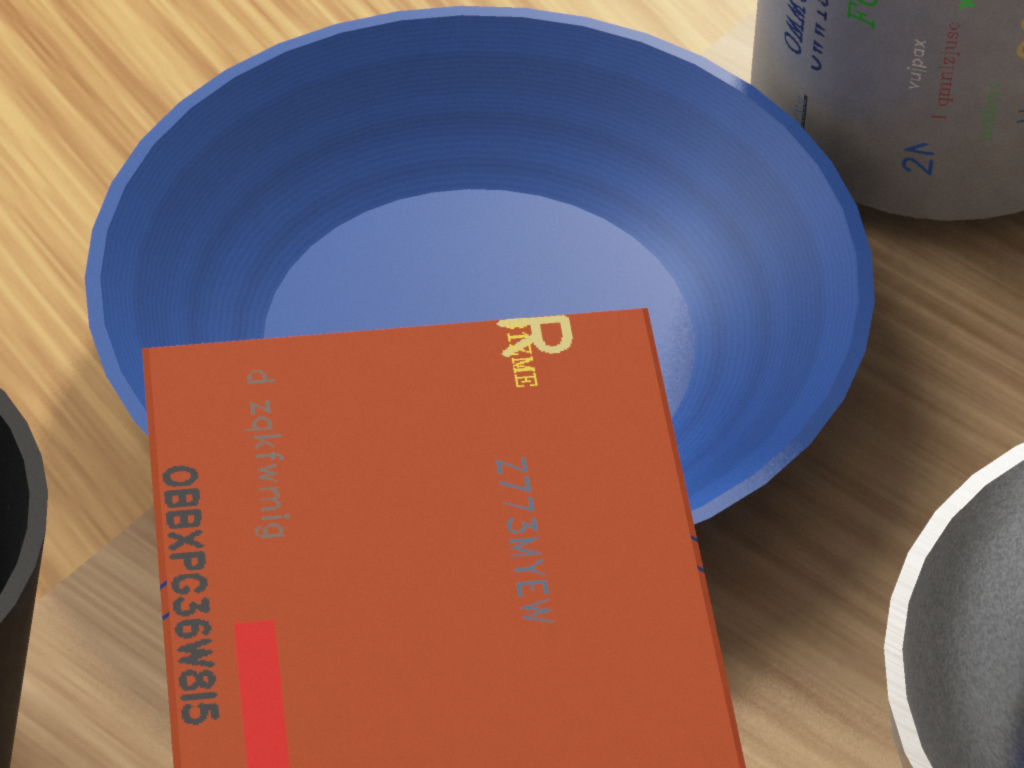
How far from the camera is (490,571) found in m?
0.372

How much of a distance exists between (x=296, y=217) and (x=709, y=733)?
1.169ft

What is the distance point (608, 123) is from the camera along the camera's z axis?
28.03 inches

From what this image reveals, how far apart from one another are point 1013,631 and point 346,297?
15.6 cm

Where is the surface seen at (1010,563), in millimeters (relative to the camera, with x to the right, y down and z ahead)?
(89, 32, 615)

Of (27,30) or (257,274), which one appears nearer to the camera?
(257,274)

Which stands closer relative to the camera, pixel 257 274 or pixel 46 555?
pixel 46 555

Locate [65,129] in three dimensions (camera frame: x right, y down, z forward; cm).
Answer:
(-9.4, -5.4, 72.9)

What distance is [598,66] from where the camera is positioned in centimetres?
71.4

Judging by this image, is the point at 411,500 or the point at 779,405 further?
the point at 779,405

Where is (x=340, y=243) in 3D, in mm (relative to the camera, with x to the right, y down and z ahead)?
(-35, -29, 700)

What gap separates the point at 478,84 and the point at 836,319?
0.100 metres

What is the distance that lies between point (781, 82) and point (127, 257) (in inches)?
5.49

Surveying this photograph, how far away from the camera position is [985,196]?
0.701 meters

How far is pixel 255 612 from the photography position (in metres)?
0.368

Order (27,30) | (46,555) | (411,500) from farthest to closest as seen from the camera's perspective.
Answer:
(27,30) > (46,555) > (411,500)

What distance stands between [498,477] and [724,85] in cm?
33.4

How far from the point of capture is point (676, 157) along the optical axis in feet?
2.314

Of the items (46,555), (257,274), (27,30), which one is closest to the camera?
(46,555)

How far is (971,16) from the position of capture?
0.665 metres

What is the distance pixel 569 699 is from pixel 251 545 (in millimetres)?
40

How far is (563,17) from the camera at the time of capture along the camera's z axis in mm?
717

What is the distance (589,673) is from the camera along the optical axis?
0.363 meters
